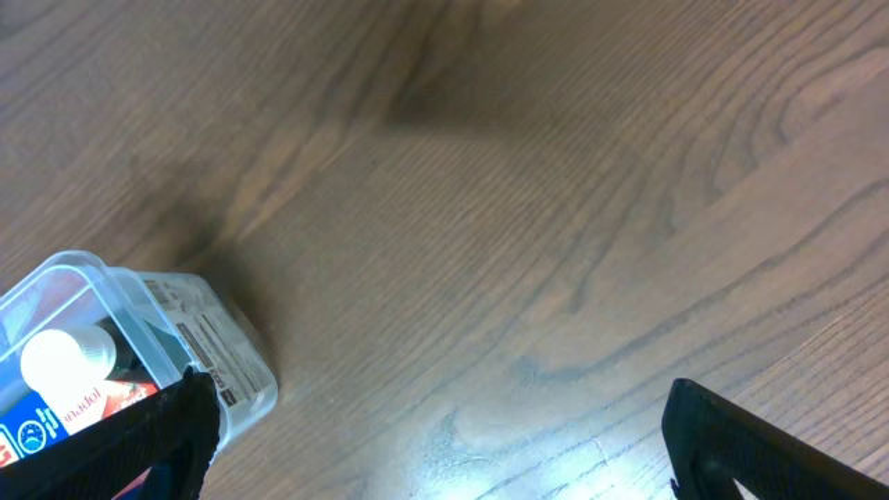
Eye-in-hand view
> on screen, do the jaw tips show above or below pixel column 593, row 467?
above
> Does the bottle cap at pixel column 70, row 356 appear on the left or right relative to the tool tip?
left
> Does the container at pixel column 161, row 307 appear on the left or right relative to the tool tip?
left
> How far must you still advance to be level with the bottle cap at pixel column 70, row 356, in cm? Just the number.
8.8
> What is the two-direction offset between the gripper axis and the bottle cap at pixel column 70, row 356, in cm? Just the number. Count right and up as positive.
[-16.5, -5.5]
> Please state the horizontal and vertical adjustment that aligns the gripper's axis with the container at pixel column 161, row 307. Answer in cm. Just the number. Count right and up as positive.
[-15.2, -5.9]
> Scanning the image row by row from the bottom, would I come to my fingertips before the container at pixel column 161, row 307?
yes
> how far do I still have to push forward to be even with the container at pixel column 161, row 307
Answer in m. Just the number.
0.135
